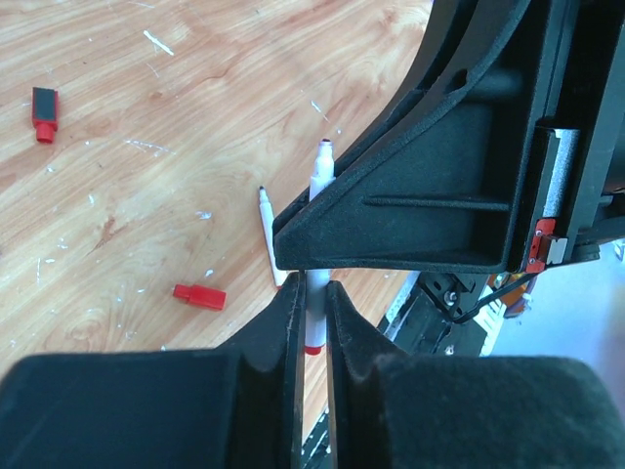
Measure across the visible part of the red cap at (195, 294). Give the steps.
Physical size ≈ 3.4 cm
Edge pixels: (173, 290), (224, 301)
Size in the image = √((224 − 173)² + (301 − 290)²) = 52 px
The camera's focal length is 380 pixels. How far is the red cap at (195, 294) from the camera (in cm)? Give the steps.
Distance from the camera = focal length × physical size / size in the image = 380 × 3.4 / 52 = 24.8 cm
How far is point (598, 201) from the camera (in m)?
0.121
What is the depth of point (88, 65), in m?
0.267
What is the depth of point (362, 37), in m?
0.425
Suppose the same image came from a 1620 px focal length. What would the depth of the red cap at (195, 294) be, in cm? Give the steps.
Distance from the camera = focal length × physical size / size in the image = 1620 × 3.4 / 52 = 105.9 cm
